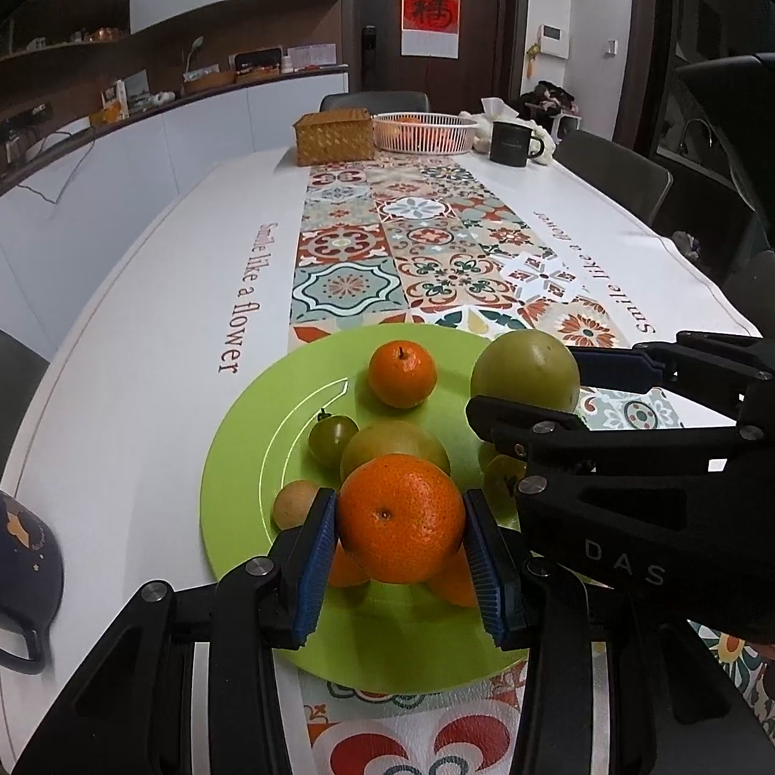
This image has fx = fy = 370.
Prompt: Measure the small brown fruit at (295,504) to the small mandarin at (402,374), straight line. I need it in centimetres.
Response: approx 9.1cm

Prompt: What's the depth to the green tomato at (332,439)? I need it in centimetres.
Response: It's 18.6cm away.

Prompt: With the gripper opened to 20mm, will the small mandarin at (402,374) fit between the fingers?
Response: nope

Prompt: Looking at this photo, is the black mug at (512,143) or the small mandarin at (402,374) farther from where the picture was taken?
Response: The black mug is the farther one.

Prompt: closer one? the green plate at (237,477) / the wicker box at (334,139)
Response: That's the green plate.

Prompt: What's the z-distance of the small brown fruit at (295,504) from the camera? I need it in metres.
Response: That's 0.161m.

